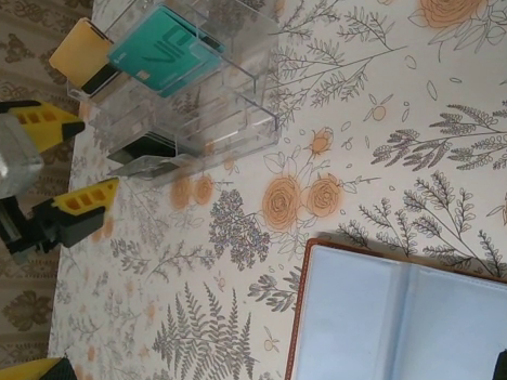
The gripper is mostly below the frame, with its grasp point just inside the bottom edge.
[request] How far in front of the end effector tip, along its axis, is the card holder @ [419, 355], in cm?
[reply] 9.4 cm
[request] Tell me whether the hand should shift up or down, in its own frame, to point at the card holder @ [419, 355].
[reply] down
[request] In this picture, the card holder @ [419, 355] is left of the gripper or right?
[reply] right
